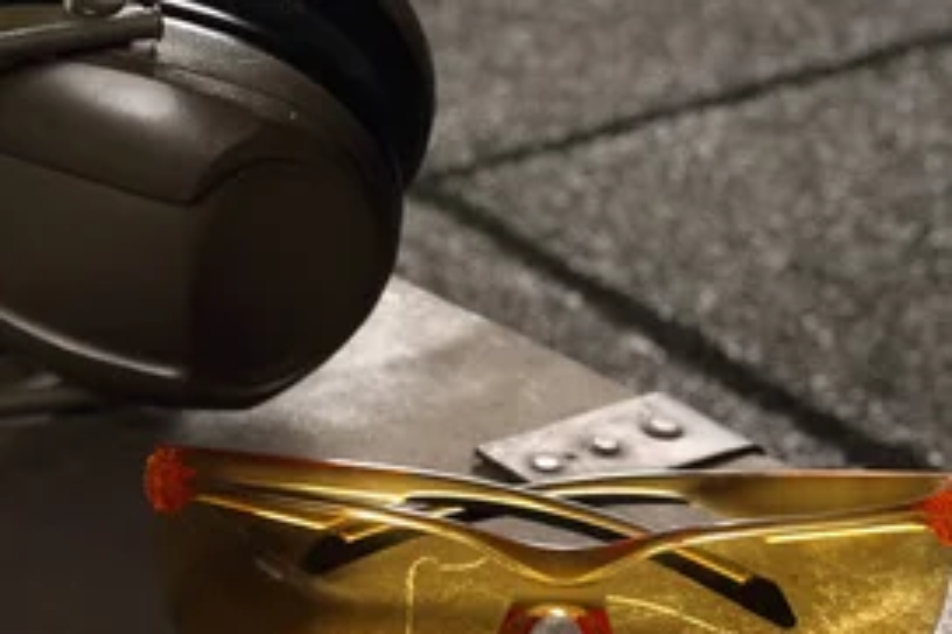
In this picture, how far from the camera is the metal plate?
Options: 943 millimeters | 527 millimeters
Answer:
943 millimeters
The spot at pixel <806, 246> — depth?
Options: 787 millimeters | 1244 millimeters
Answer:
1244 millimeters
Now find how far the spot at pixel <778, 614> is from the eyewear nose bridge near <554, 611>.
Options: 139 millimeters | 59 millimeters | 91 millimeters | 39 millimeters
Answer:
39 millimeters
